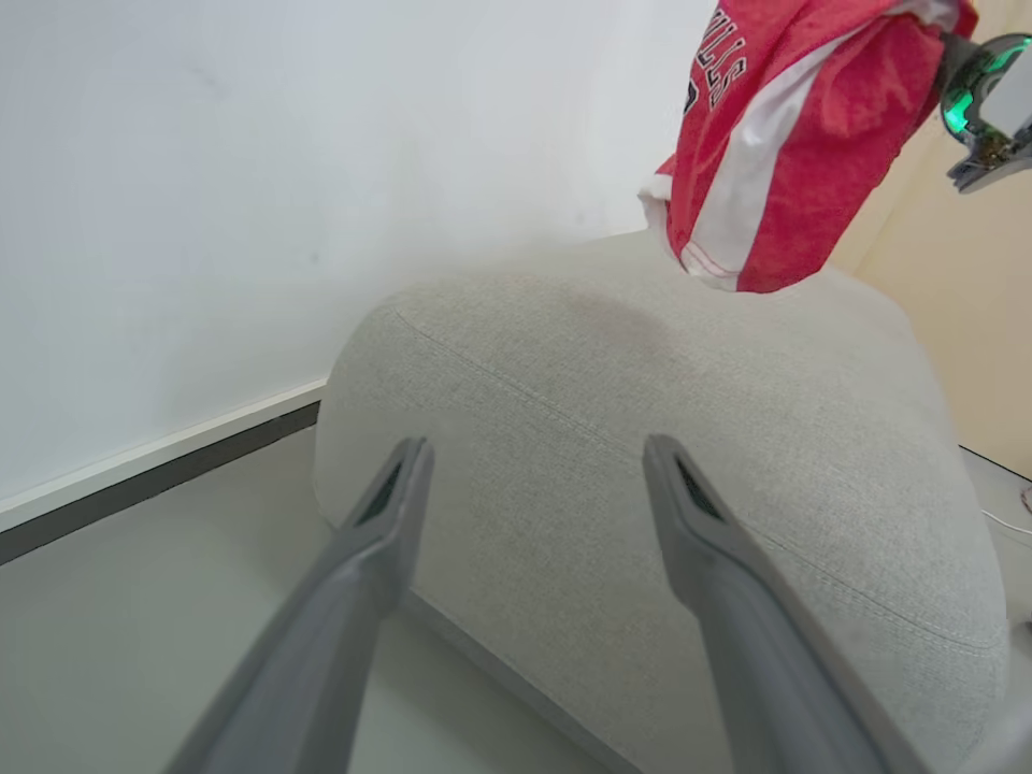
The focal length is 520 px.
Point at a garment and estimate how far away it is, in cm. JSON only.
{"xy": [813, 68], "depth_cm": 24.3}
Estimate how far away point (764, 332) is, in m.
0.501
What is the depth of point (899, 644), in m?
0.302
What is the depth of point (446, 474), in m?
0.394
